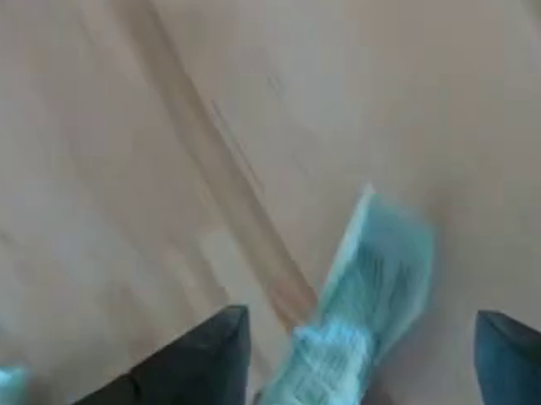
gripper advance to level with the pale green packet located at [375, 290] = 0.9 in
